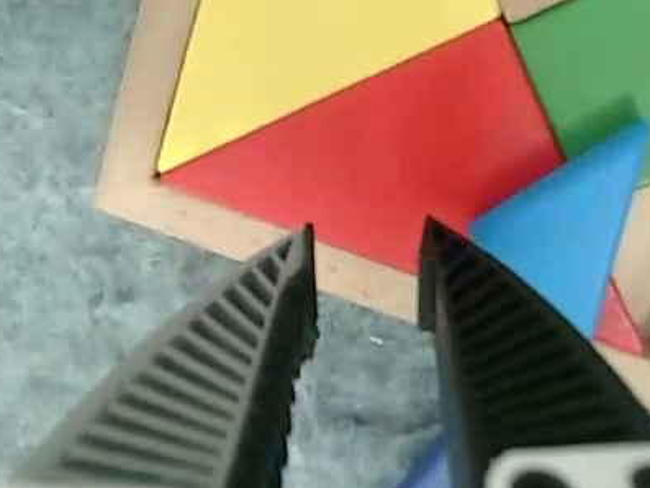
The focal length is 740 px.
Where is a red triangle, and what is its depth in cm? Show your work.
Location: (441, 135)
Edge pixels: (331, 97), (410, 270)
Span in the image = √((410 - 331)² + (270 - 97)²) = 190 px
True span ≈ 3.5 cm
Distance = focal length × true span / span in the image = 740 × 3.5 / 190 = 13.6 cm
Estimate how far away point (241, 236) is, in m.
0.139
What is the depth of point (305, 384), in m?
0.159
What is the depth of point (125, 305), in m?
0.157
